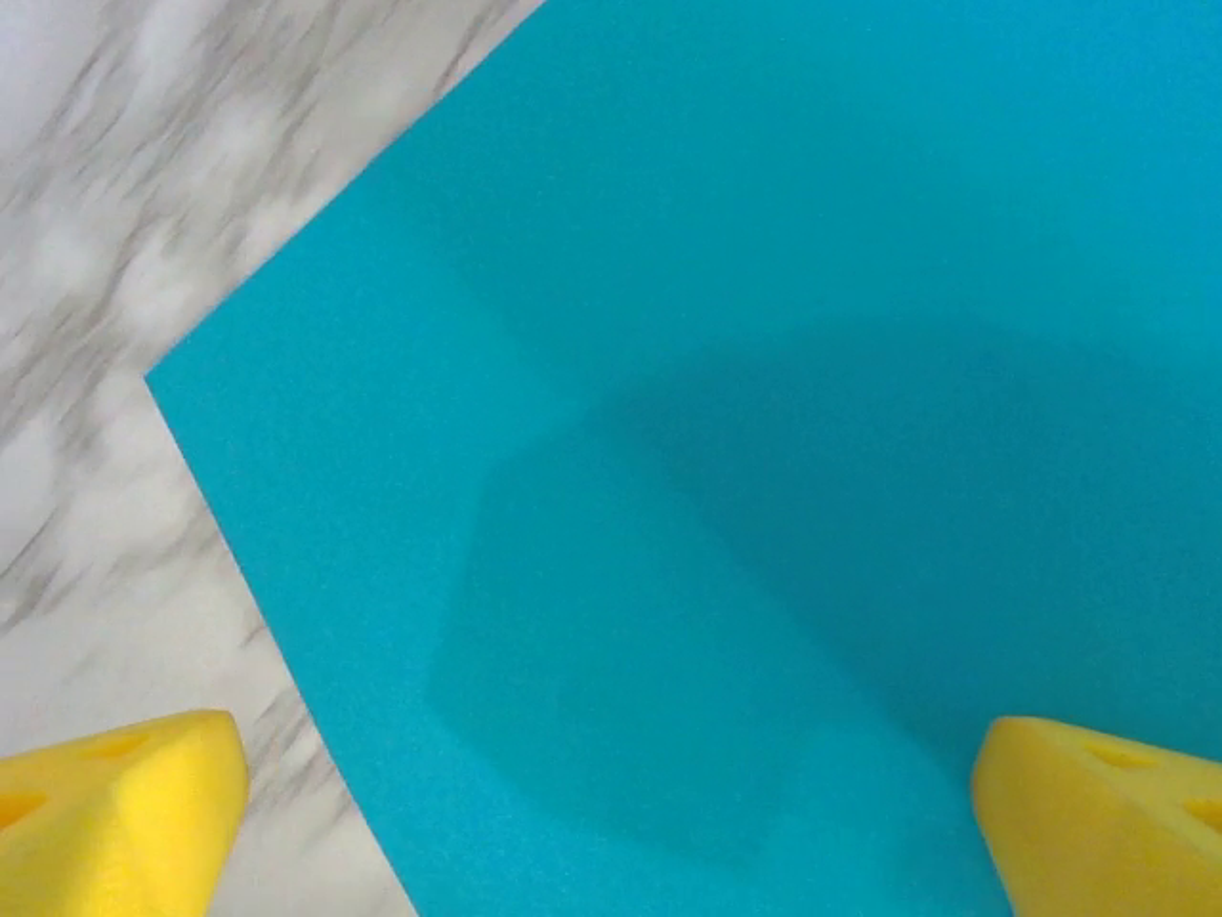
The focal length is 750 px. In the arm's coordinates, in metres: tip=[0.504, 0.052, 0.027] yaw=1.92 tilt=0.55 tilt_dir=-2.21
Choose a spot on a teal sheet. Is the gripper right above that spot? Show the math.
Teal sheet: pixel (718, 428)
Going straight down, the gripper lands at: (649, 720)
Offset right in the image ≈ 0.011 m
Offset up in the image ≈ 0.042 m
Image right, in the arm's axes = (cos(yaw), sin(yaw)) = (cos(1.92), sin(1.92)) = (-0.342, 0.940)
Image up, in the arm's axes = (-sin(yaw), cos(yaw)) = (-0.940, -0.342)
Move = offset right × image right + offset up × image up = 0.011 × (-0.342, 0.940) + 0.042 × (-0.940, -0.342) = (-0.043, -0.004) m
New position = tip + move = (0.504, 0.052) + (-0.043, -0.004) = (0.461, 0.048) m
Length of the move = √((-0.043)² + (-0.004)²) = 0.043 m
Lined up (within 0.02 m)? 0.043 ≥ 0.02, so no
